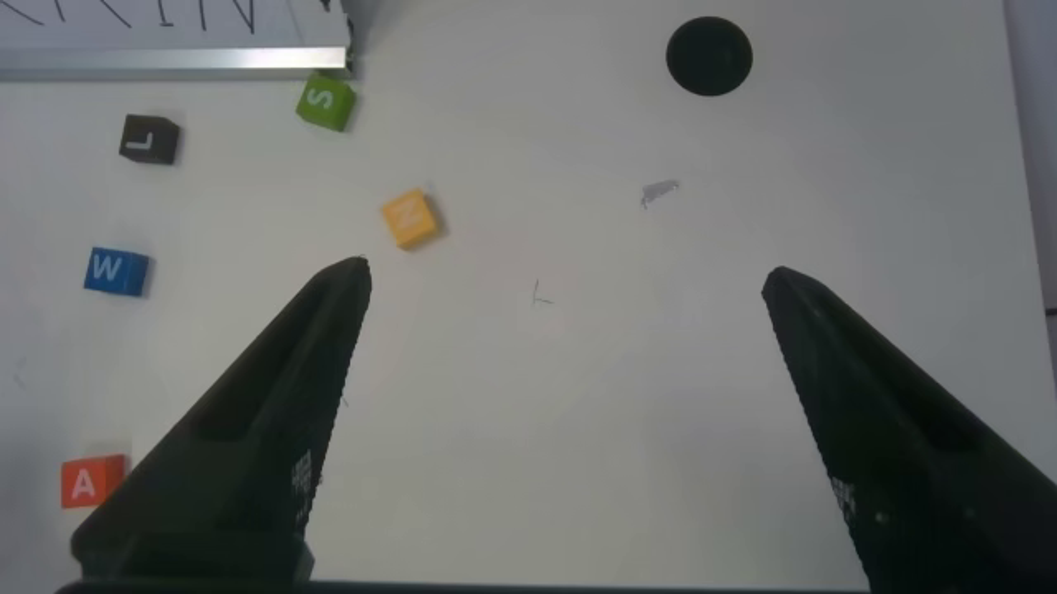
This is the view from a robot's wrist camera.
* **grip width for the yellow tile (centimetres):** 3.4
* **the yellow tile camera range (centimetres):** 35.0
